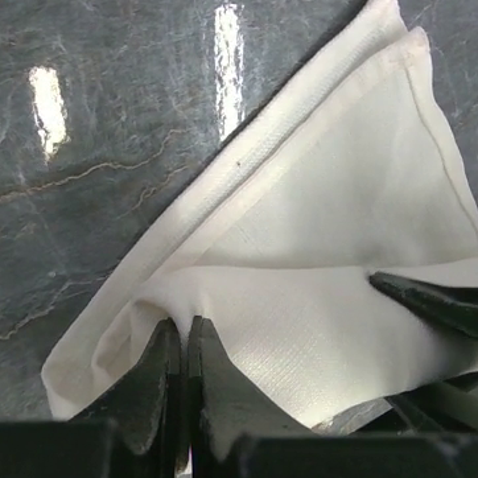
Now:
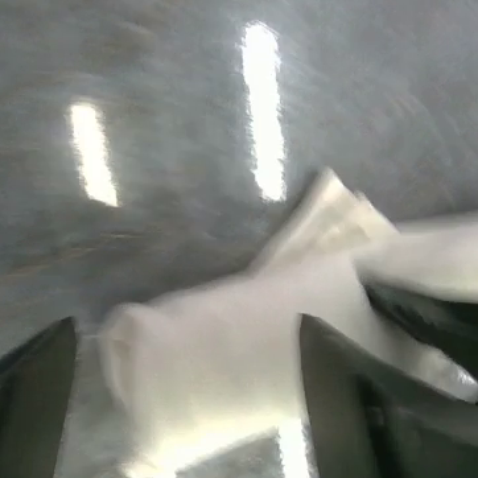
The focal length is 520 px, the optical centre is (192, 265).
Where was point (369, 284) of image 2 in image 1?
moved
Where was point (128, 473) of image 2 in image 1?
hidden
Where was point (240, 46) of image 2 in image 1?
out of view
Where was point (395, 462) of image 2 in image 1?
on the gripper
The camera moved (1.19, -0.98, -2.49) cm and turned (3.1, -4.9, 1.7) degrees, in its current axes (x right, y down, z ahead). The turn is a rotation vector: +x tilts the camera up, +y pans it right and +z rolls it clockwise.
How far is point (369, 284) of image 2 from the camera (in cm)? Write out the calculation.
In image 1: it moved, so can't triangulate
Estimated depth ≈ 20.9 cm
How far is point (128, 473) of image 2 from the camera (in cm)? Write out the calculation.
In image 1: hidden, so can't triangulate
Estimated depth ≈ 20.1 cm
